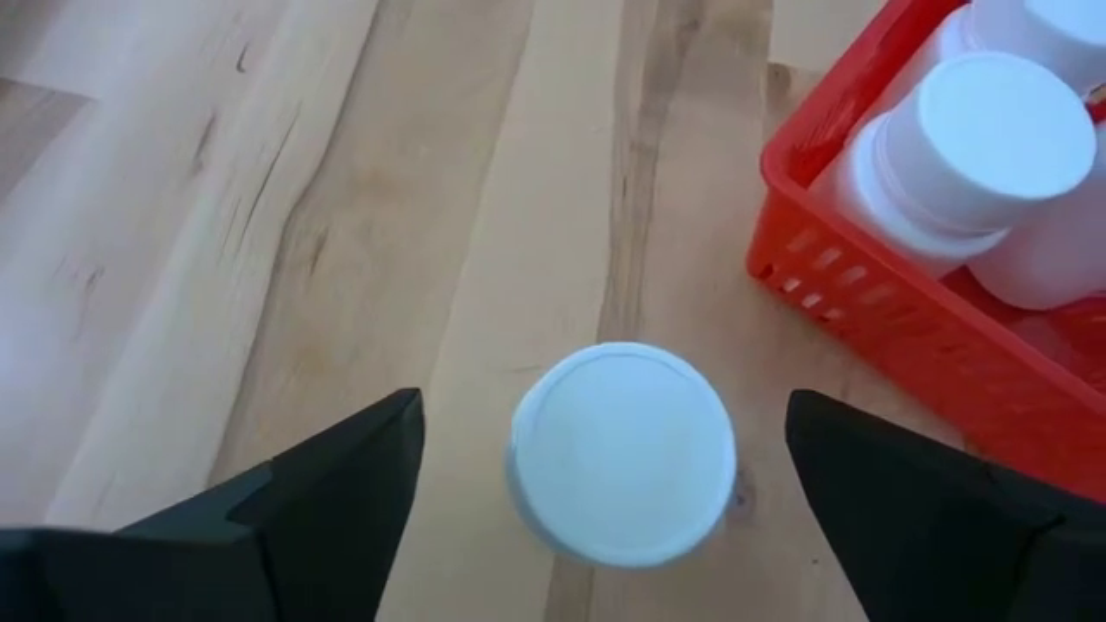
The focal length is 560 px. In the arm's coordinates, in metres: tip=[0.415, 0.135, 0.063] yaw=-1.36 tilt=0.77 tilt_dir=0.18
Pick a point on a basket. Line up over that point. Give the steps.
Basket: pixel (899, 311)
Going straight down, the gripper lands at: (609, 413)
Error right in the image ≈ 0.070 m
Error up in the image ≈ 0.027 m
Image right, in the arm's axes = (cos(yaw), sin(yaw)) = (cos(-1.36), sin(-1.36)) = (0.209, -0.978)
Image up, in the arm's axes = (-sin(yaw), cos(yaw)) = (0.978, 0.209)
Move = error right · image right + error up · image up = 0.070 · (0.209, -0.978) + 0.027 · (0.978, 0.209) = (0.041, -0.063) m
Target = tip + move = (0.415, 0.135) + (0.041, -0.063) = (0.456, 0.072) m
Length of the move = √(0.041² + (-0.063)²) = 0.075 m
Lined up to begin with (within 0.02 m)? 0.075 ≥ 0.02, so no
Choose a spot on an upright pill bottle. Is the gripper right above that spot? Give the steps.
Upright pill bottle: pixel (622, 453)
Going straight down, the gripper lands at: (609, 413)
Error right in the image ≈ 0.000 m
Error up in the image ≈ -0.011 m
Image right, in the arm's axes = (cos(yaw), sin(yaw)) = (cos(-1.36), sin(-1.36)) = (0.209, -0.978)
Image up, in the arm's axes = (-sin(yaw), cos(yaw)) = (0.978, 0.209)
Move = error right · image right + error up · image up = 0.000 · (0.209, -0.978) + (-0.011) · (0.978, 0.209) = (-0.011, -0.002) m
Target = tip + move = (0.415, 0.135) + (-0.011, -0.002) = (0.404, 0.133) m
Length of the move = √((-0.011)² + (-0.002)²) = 0.011 m
Lined up (within 0.02 m)? 0.011 < 0.02, so yes
